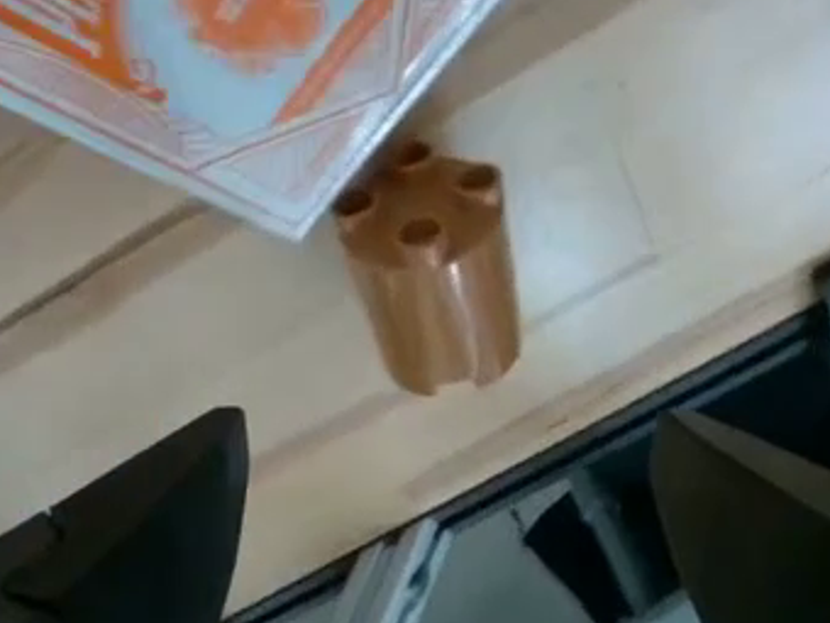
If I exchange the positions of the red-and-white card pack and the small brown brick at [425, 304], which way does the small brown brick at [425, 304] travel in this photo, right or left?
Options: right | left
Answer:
left
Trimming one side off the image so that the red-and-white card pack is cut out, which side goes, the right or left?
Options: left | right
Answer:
left
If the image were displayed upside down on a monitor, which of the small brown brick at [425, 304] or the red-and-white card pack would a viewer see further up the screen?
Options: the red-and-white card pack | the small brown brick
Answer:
the small brown brick
